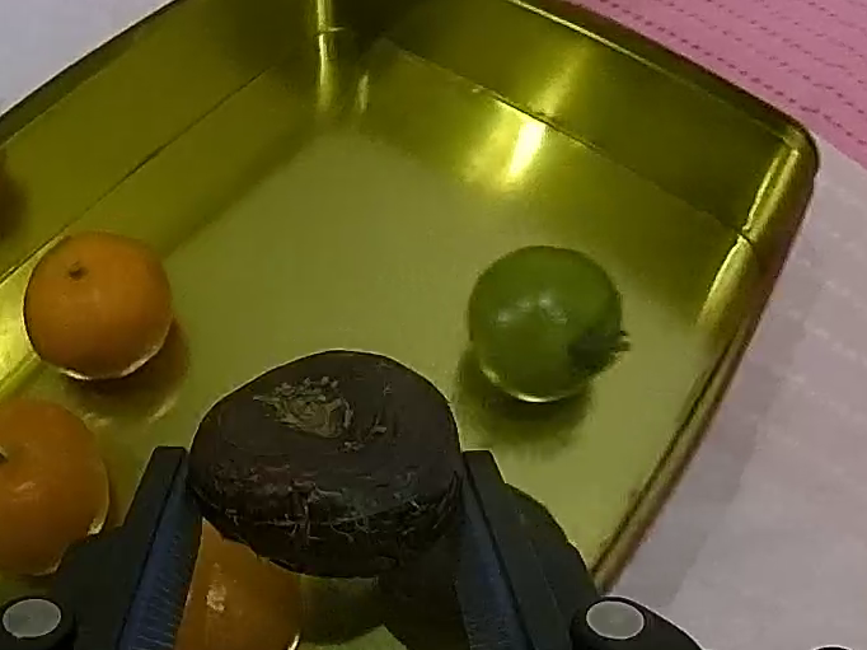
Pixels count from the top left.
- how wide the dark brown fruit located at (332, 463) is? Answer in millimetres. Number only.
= 38
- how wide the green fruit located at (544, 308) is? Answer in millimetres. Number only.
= 36
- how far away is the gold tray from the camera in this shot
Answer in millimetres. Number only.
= 250
